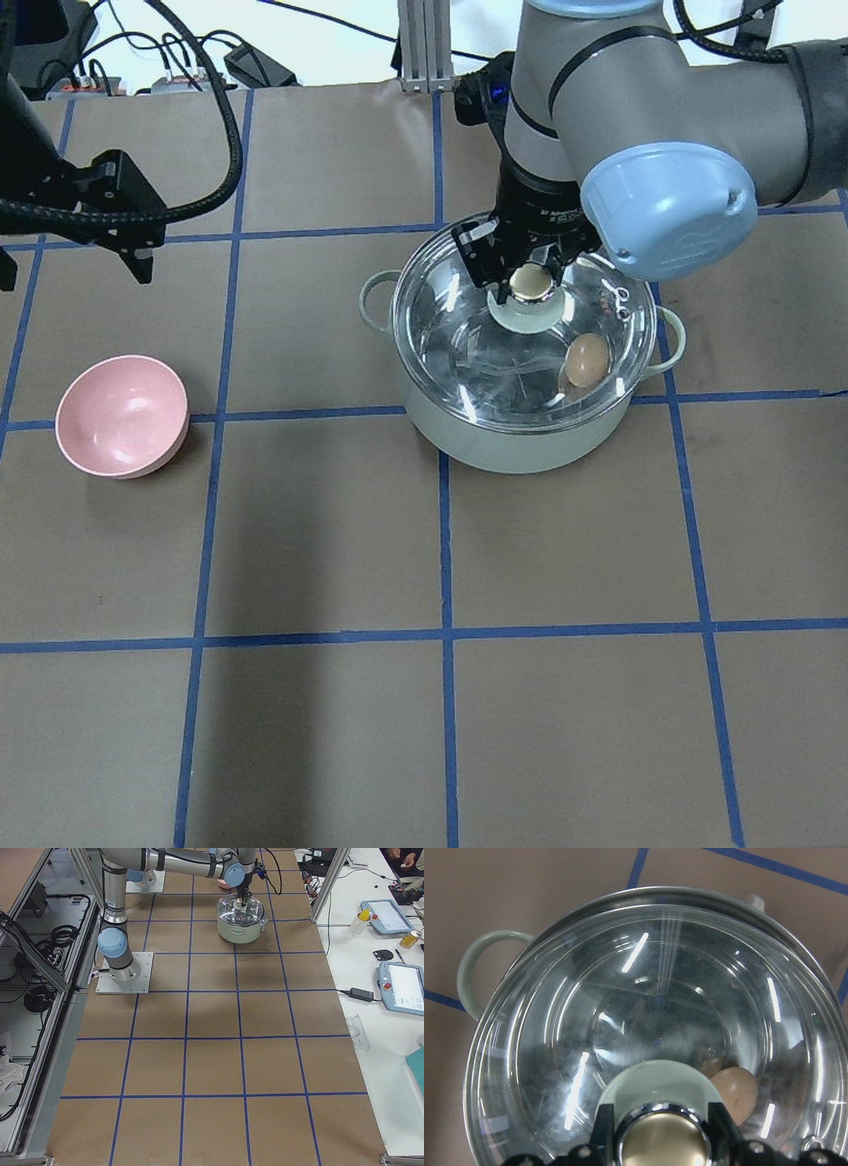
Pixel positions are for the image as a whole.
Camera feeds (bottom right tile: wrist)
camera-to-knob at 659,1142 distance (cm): 12.9
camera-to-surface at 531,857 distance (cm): 31.9
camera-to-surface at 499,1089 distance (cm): 20.2
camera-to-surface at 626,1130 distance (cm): 13.1
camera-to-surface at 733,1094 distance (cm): 24.2
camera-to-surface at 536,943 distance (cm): 18.5
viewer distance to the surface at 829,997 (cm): 18.0
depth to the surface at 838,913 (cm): 31.0
